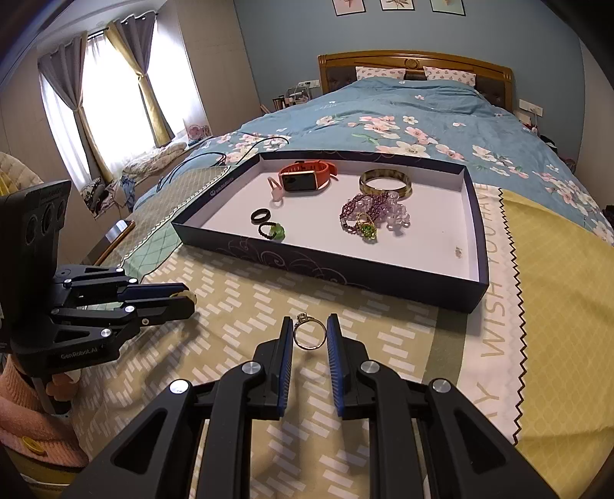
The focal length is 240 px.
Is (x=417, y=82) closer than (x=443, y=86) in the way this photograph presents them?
No

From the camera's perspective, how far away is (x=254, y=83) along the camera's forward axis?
221.2 cm

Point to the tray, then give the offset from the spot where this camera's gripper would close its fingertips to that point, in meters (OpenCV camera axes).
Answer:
(325,264), offset (0.011, -0.037, 0.036)

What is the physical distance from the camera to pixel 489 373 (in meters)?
0.103

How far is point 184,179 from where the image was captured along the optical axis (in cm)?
43.4

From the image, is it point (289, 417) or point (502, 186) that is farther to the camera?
point (502, 186)

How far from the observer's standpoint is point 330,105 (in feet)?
3.036

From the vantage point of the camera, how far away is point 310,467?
92mm

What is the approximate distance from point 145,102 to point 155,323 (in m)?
2.738

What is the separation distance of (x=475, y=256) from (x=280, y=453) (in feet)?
0.640

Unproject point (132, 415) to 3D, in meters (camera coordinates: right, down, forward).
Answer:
(-0.136, 0.116, 0.116)

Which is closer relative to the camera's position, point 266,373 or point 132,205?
point 266,373

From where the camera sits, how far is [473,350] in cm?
11.7

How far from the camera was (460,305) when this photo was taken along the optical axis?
13.4cm

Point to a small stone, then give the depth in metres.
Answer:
(309,334), 0.152 metres

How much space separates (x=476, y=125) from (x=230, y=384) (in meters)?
1.251

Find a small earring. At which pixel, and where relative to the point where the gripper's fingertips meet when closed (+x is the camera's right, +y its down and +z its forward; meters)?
[458, 251], offset (0.129, -0.048, 0.045)

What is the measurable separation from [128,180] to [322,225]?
7.220ft

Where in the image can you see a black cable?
[223,155]

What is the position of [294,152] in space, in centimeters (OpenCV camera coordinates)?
(-2.0, -16.6, 31.7)

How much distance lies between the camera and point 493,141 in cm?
61.5
